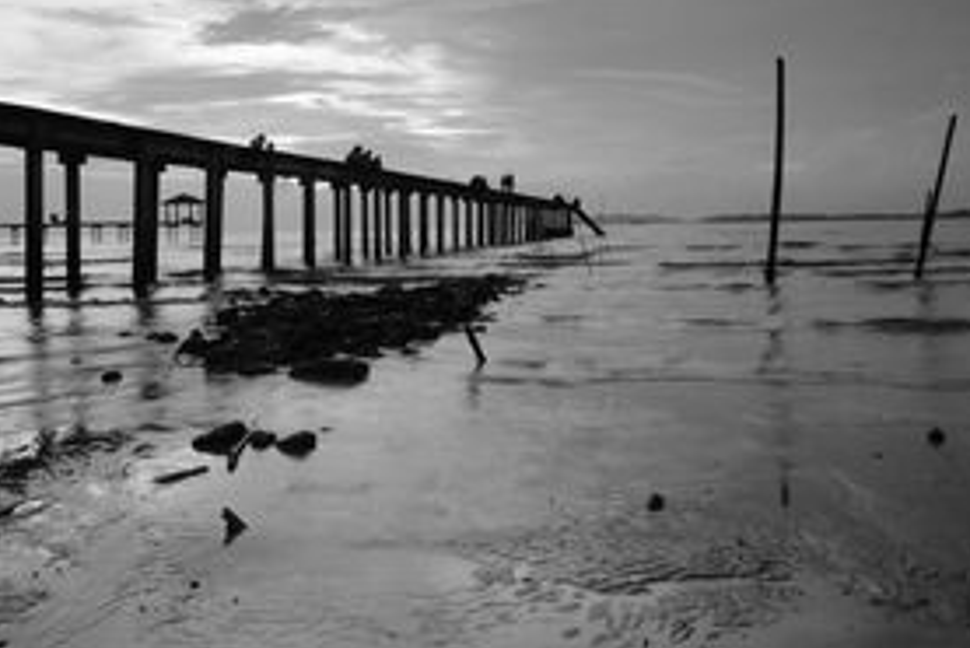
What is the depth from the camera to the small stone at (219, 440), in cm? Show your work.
Opposite edges: (196, 451), (247, 426)
Real span across the line of sight: about 38.9 cm
Span in the image = sqrt((247 - 196)^2 + (451 - 426)^2) = 57 px
Focal length: about 930 px
Distance from the camera = focal length * real span / span in the image = 930 * 38.9 / 57 = 634.7 cm
